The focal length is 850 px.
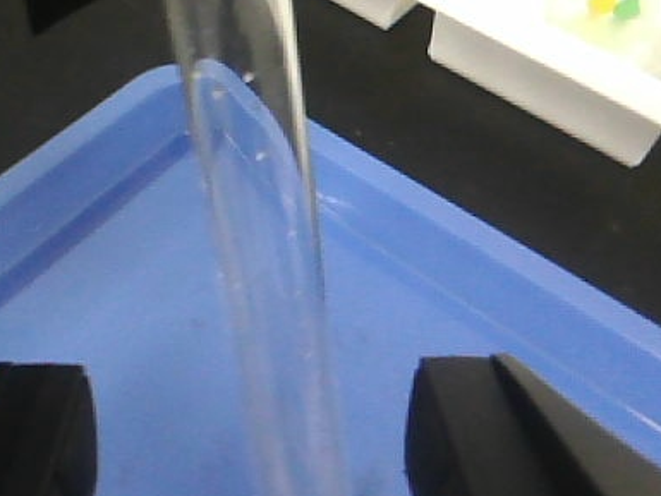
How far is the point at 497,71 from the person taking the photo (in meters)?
0.47

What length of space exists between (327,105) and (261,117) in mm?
336

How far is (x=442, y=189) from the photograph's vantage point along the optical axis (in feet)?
1.50

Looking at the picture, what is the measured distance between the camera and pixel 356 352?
387 mm

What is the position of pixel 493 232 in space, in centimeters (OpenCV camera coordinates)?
(7.2, -0.7, 38.8)

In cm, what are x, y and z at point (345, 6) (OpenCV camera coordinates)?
(1.0, -14.8, 51.3)

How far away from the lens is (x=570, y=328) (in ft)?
1.23

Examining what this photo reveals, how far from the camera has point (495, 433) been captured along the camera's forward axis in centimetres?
10.0

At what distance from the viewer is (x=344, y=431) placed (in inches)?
14.19

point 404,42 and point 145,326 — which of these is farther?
point 404,42

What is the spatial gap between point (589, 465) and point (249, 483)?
0.27 m

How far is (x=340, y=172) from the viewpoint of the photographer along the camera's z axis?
406mm

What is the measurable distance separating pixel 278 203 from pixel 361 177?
0.788ft

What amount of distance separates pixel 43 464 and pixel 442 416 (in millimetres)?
46

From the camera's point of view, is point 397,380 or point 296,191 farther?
point 397,380

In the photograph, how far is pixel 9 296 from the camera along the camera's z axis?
14.90 inches

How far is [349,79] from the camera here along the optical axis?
1.627ft

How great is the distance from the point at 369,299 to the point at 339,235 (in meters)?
0.03

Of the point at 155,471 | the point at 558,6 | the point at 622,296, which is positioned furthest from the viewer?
the point at 558,6

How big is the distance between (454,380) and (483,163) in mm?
373

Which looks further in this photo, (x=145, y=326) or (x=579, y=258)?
(x=579, y=258)

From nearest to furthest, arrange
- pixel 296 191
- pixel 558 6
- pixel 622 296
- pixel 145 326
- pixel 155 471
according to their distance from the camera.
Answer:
pixel 296 191 → pixel 155 471 → pixel 145 326 → pixel 622 296 → pixel 558 6

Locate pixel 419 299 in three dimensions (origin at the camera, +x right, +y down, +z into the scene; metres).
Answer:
(0.041, 0.024, 0.397)
